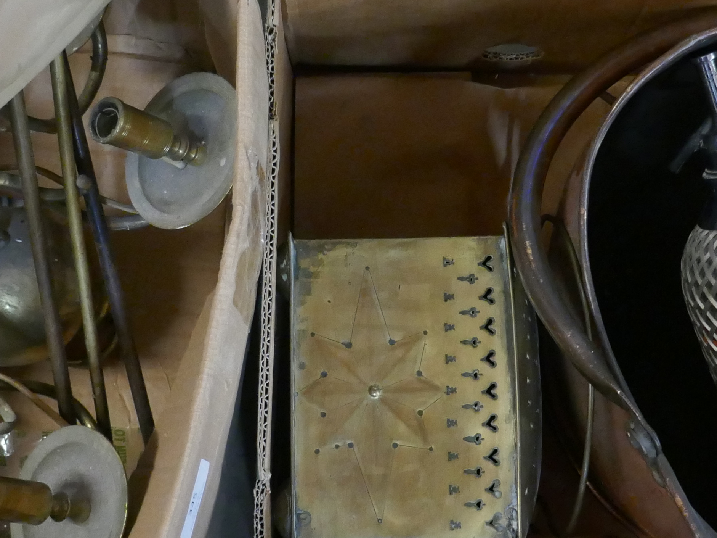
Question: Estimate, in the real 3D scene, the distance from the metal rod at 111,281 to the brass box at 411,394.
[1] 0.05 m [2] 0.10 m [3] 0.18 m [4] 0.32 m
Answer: 3

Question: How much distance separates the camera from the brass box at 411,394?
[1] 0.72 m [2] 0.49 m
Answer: 1

